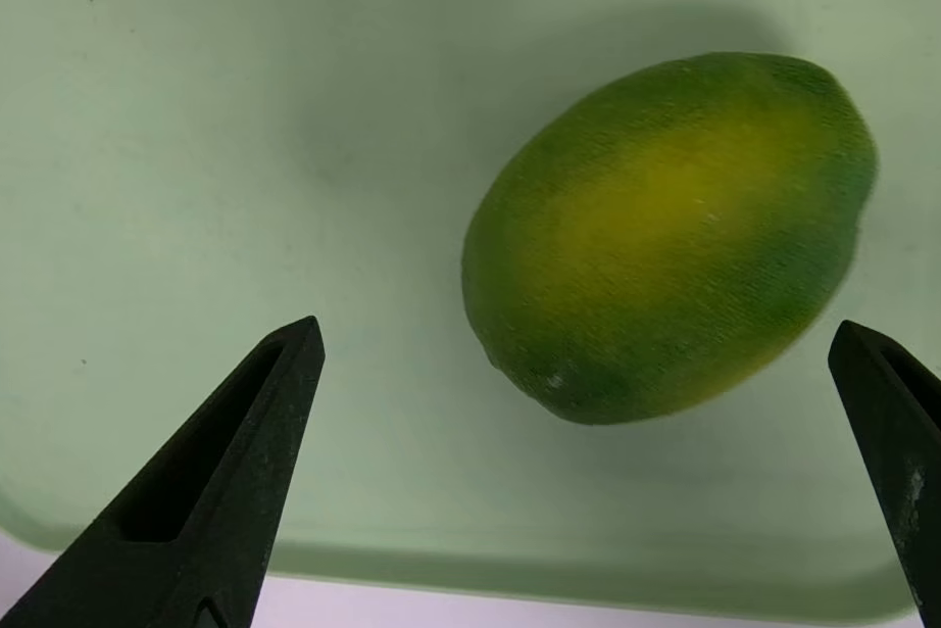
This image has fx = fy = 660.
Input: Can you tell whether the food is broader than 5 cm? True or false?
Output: true
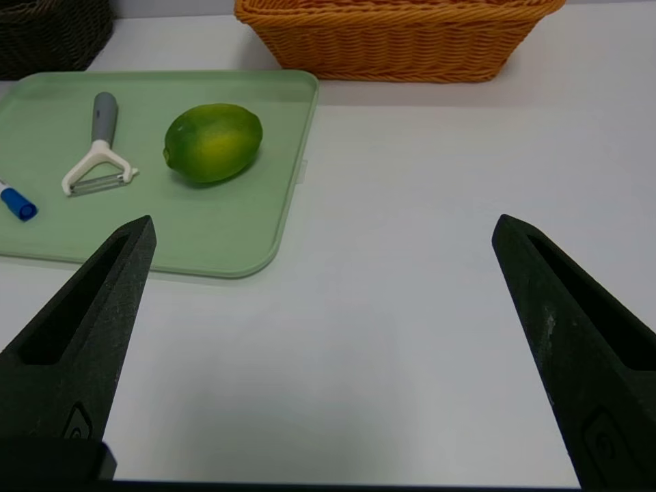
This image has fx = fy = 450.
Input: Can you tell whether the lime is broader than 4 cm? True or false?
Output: true
